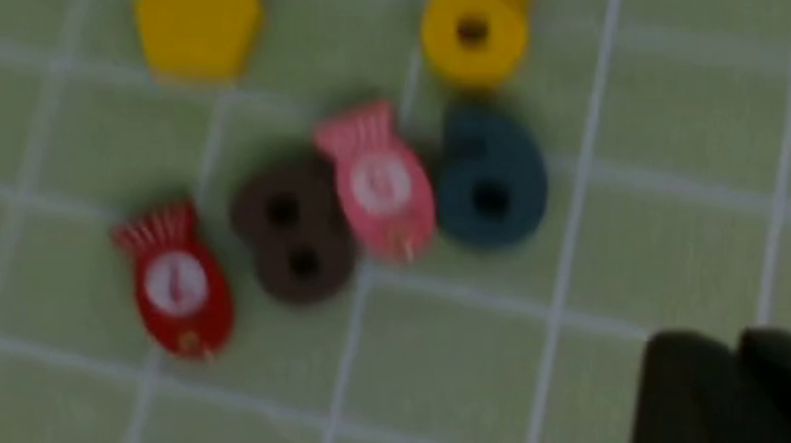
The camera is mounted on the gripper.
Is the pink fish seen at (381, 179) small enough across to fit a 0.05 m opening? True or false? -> True.
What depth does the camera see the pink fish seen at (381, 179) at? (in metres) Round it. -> 0.34 m.
